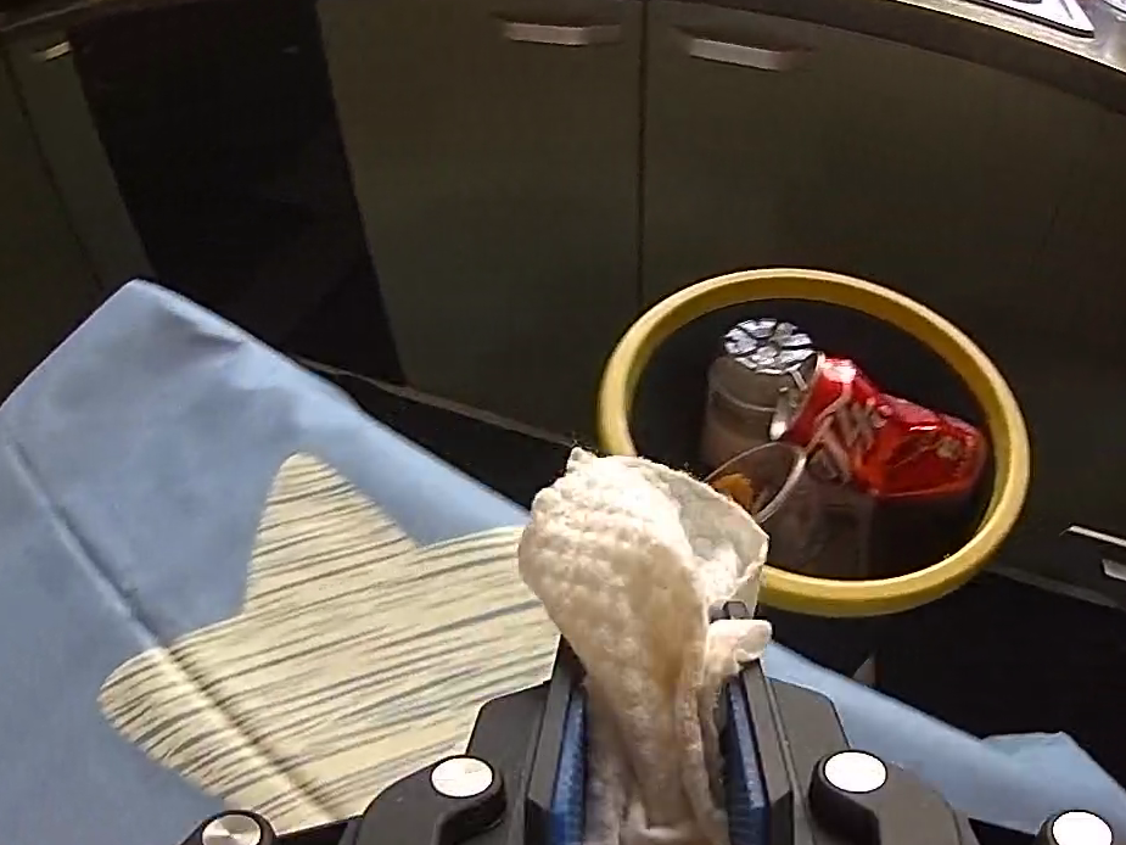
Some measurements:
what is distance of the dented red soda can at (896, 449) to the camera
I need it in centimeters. It's about 38.0 centimeters away.
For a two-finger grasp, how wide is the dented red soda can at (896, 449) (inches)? About 2.1 inches.
